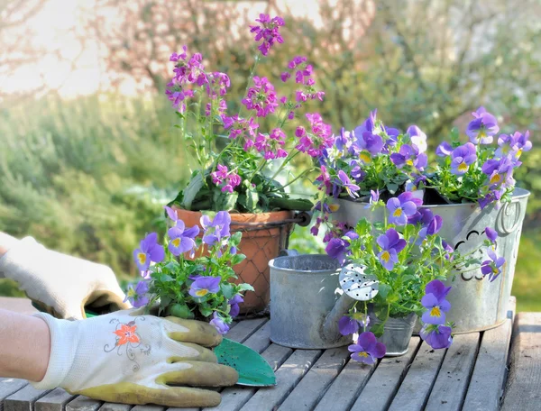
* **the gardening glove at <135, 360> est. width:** 0.1 m
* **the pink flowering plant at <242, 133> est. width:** 0.2 m
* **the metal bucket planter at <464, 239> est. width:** 0.3 m
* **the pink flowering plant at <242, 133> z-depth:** 1.6 m
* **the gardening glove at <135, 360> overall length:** 0.2 m
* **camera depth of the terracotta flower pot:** 1.6 m
